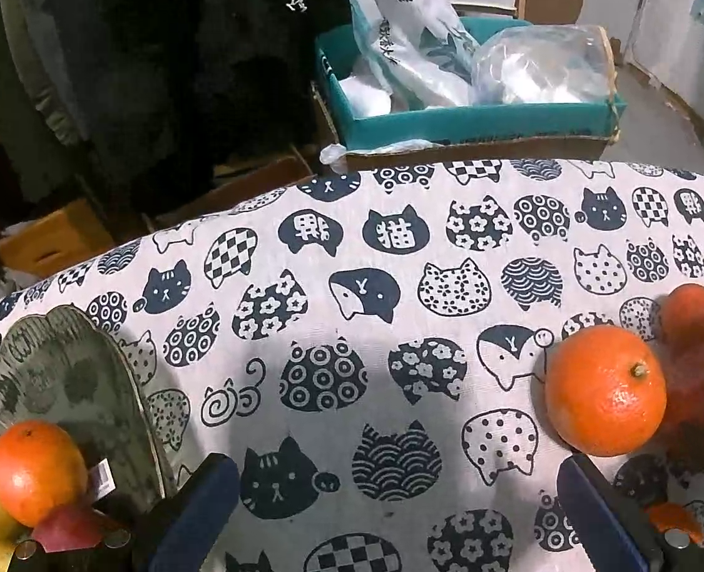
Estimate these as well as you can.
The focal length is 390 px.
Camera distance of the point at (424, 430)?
16.1 cm
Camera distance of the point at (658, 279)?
20.6 cm
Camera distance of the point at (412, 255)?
21.8 cm
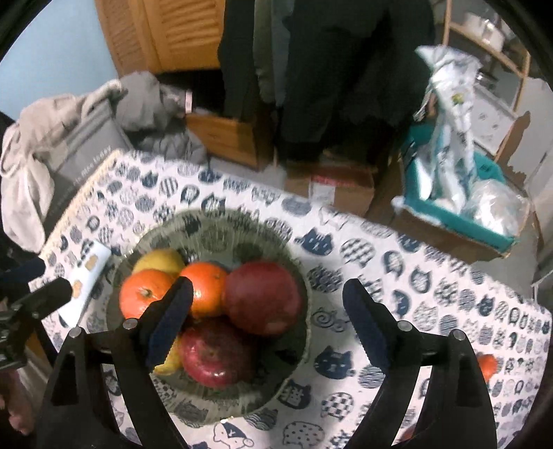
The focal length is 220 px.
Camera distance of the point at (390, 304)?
20.6 cm
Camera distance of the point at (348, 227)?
26.3 cm
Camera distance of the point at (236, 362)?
15.9 cm
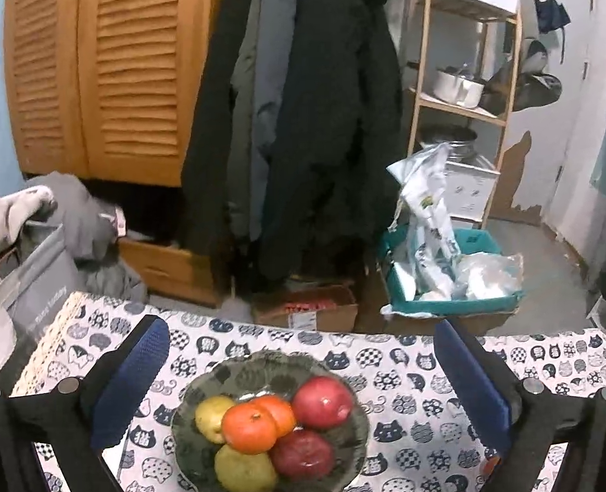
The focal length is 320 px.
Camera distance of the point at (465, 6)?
62.3 cm
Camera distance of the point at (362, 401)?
41.7 cm
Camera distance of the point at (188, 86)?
60.7 cm
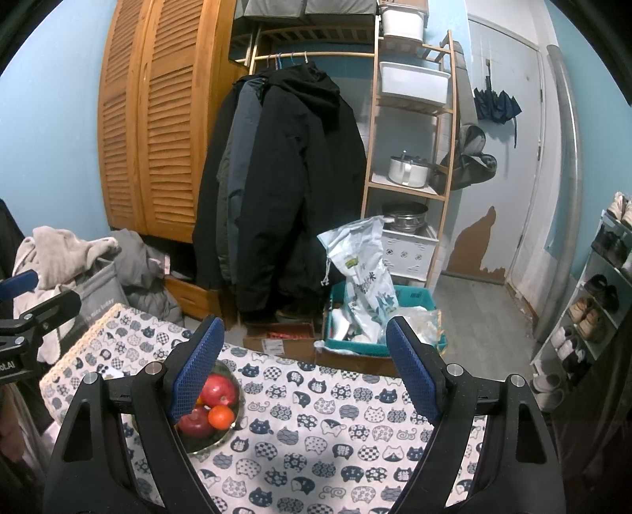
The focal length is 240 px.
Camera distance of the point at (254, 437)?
33.2 cm
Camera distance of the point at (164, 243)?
106.4 cm
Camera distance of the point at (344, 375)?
47.1 cm
